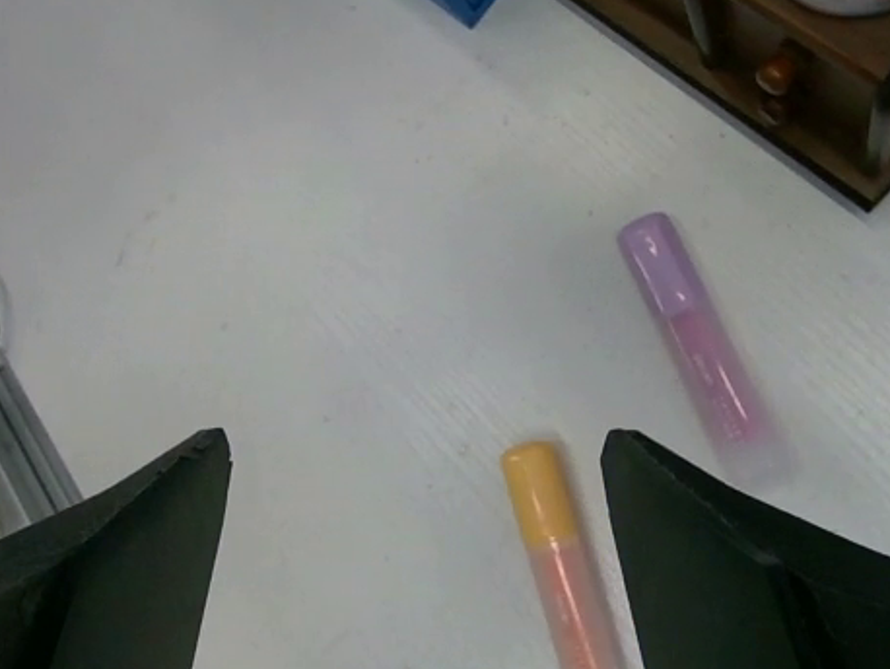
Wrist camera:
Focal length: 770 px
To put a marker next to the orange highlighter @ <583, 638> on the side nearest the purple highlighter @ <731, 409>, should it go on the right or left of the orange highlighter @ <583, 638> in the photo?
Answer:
right
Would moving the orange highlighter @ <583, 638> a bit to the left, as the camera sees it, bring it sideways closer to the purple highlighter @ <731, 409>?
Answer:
no
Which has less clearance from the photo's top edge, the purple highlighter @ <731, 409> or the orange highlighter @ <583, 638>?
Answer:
the purple highlighter
